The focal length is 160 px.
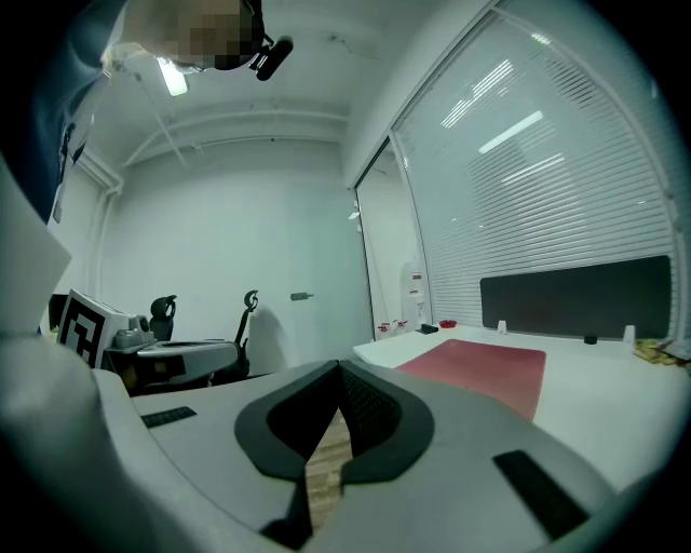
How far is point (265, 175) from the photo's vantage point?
1880mm

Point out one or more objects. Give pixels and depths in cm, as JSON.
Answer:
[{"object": "mat", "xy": [476, 362], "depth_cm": 40.3}]

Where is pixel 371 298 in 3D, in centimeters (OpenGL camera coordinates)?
(36.7, -23.5, -198.3)

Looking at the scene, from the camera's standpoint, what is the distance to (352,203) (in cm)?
206.8

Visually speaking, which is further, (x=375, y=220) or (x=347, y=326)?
(x=375, y=220)

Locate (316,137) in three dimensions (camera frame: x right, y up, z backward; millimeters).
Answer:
(-390, 2201, -2049)

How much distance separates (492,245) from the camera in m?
0.60

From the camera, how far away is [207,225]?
5.361ft

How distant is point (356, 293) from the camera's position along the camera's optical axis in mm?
1948

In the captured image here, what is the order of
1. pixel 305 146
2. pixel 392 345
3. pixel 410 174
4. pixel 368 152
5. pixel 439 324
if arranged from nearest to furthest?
pixel 392 345 < pixel 439 324 < pixel 410 174 < pixel 368 152 < pixel 305 146

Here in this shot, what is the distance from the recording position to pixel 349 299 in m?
1.91

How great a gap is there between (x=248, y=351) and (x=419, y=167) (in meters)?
2.39

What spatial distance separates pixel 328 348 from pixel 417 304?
1.27m

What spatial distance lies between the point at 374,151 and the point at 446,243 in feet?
4.29

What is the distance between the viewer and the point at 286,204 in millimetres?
1852

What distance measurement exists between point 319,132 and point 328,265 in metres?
2.13

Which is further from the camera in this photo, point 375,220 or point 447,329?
point 375,220

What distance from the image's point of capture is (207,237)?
1.62 m
